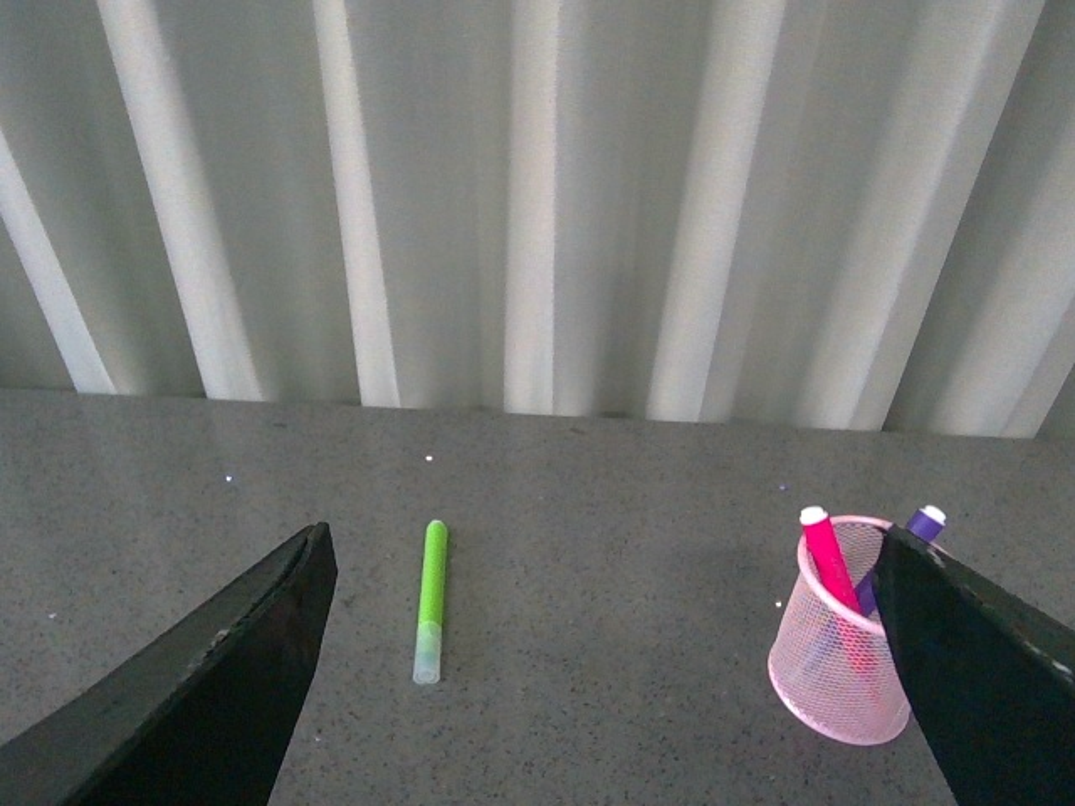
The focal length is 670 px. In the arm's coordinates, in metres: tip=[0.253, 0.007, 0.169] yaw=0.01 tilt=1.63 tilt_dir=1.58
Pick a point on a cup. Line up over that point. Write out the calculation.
Cup: pixel (839, 657)
Where the gripper would land: below the image
Error right in the image ~ 0.159 m
Error up in the image ~ 0.178 m
Image right, in the arm's axes = (cos(yaw), sin(yaw)) = (cos(0.01), sin(0.01)) = (1.000, 0.010)
Image up, in the arm's axes = (-sin(yaw), cos(yaw)) = (-0.010, 1.000)
Move = error right * image right + error up * image up = 0.159 * (1.000, 0.010) + 0.178 * (-0.010, 1.000) = (0.157, 0.180) m
Goal = tip + move = (0.253, 0.007) + (0.157, 0.180) = (0.410, 0.187) m
Length of the move = sqrt(0.157**2 + 0.180**2) = 0.239 m
Lined up before the move (within 0.02 m)? 0.239 >= 0.02, so no
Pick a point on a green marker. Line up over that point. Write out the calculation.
Green marker: pixel (432, 598)
Where the gripper would land: below the image
Error right in the image ~ -0.072 m
Error up in the image ~ 0.264 m
Image right, in the arm's axes = (cos(yaw), sin(yaw)) = (cos(0.01), sin(0.01)) = (1.000, 0.010)
Image up, in the arm's axes = (-sin(yaw), cos(yaw)) = (-0.010, 1.000)
Move = error right * image right + error up * image up = -0.072 * (1.000, 0.010) + 0.264 * (-0.010, 1.000) = (-0.075, 0.263) m
Goal = tip + move = (0.253, 0.007) + (-0.075, 0.263) = (0.178, 0.270) m
Length of the move = sqrt((-0.075)**2 + 0.263**2) = 0.273 m
Lined up before the move (within 0.02 m)? 0.273 >= 0.02, so no
